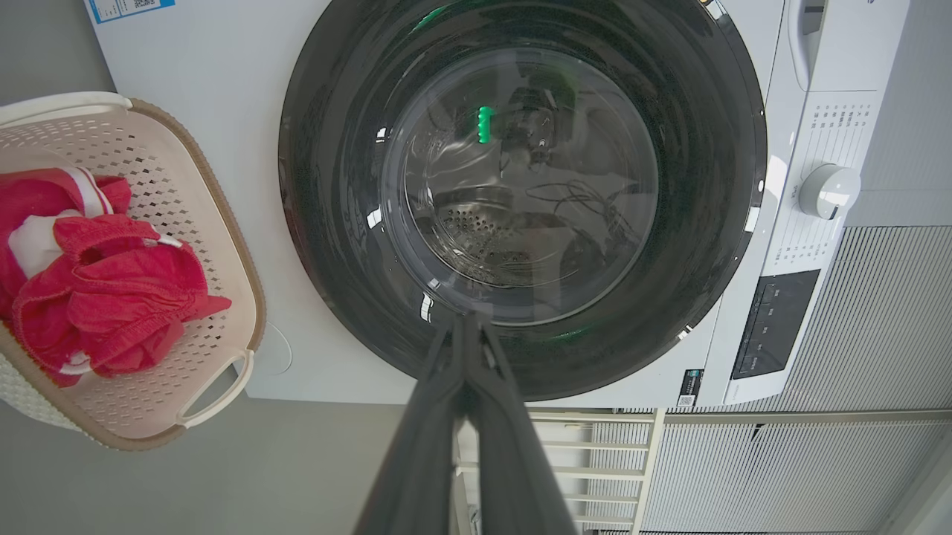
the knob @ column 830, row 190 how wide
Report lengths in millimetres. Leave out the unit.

44

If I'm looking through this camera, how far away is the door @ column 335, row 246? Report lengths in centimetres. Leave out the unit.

38.9

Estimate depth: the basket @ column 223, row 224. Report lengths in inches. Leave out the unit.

16.0

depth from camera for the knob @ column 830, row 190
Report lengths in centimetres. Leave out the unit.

32.6

